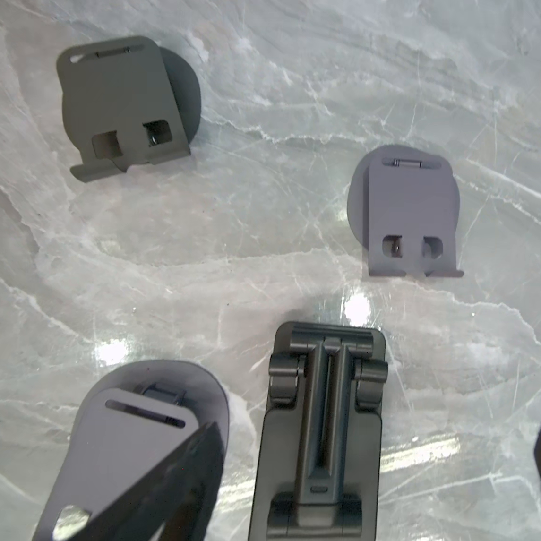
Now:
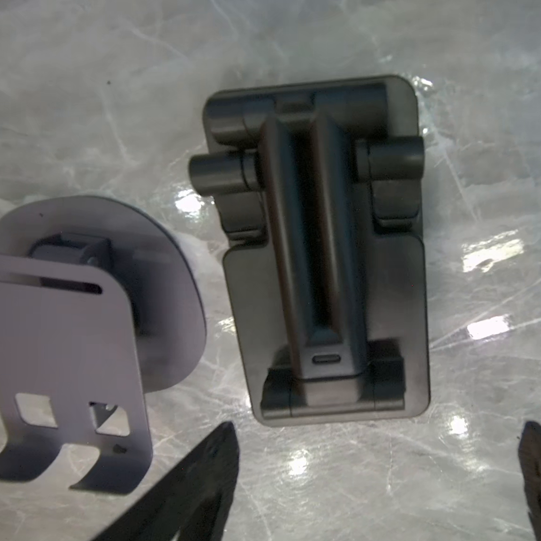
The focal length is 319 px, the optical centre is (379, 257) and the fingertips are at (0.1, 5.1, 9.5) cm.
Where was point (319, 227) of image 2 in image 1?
[330, 403]
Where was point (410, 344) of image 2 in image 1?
[367, 489]
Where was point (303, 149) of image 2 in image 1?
[331, 360]
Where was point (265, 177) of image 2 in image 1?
[308, 371]
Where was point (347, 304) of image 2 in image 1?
[338, 452]
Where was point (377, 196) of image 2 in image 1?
[360, 389]
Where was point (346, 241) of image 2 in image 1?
[342, 413]
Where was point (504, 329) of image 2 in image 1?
[425, 491]
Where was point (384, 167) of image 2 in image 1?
[369, 376]
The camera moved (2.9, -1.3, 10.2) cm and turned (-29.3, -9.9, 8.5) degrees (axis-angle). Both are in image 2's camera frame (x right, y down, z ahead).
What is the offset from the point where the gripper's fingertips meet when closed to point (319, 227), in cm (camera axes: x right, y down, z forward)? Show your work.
Match in image 1: (330, 403)
Lens distortion: small
With the camera's turn undone = (330, 403) rotated by (29.3, 9.9, -8.5) degrees = (397, 232)
Disparity in x = 397 - 319 = 78 px
Pixels from centre = 397 - 379 = 18 px
Depth = (focal length * move right - pixels from centre * move ahead) / disparity = (319 * 2.9 - 18 * 10.2) / 78 = (925.1 - 183.6) / 78 = 741.5 / 78 = 9.5 cm
Right of the camera = (x - centre x) * depth / focal length = (319 - 379) * 9.5 / 319 = -1.8 cm
Down from the camera = (y - centre y) * depth / focal length = (227 - 257) * 9.5 / 319 = -0.9 cm
From the fingertips = (right, down, depth) - fingertips = (-1.8, -0.9, 9.5) - (0.1, 5.1, 9.5) = (-1.9, -6.0, 0.0) cm
Would the fingertips close on that exact spot? no
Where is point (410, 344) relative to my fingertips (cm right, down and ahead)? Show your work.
Match in image 1: (367, 489)
Lens distortion: small, but non-square pixels can throw off triangulation
Depth by eye ≈ 11.9 cm
Right of the camera ≈ 1.2 cm
Down from the camera ≈ 3.0 cm
From the fingertips = (right, down, depth) - fingertips = (1.2, 3.0, 11.9) - (0.1, 5.1, 9.5) = (1.1, -2.1, 2.4) cm
Would the fingertips close on that exact spot? no
